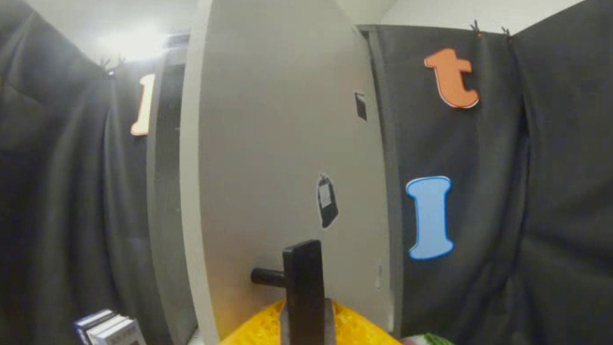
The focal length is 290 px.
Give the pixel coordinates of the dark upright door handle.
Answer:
(304, 316)

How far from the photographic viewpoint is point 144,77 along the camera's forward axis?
2.906 feet

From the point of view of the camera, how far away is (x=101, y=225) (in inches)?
33.13

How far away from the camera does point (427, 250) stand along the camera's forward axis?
0.810 m

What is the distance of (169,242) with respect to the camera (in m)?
0.363

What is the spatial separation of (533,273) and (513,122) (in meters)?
0.616

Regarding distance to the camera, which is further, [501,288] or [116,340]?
[501,288]

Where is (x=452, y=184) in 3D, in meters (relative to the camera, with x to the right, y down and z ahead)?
(0.454, 0.041, 0.830)

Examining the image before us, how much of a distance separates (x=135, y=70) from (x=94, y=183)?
0.495m

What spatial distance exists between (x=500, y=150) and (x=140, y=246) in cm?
121.9

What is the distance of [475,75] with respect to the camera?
33.96 inches

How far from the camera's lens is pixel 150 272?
77.9cm

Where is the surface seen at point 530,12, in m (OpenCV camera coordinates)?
(0.972, -0.835, 0.804)

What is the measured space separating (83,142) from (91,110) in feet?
0.478

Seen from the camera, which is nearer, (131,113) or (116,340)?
(116,340)

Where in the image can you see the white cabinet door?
(274, 164)

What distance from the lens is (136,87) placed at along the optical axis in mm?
882

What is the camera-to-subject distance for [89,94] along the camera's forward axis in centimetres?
84.4
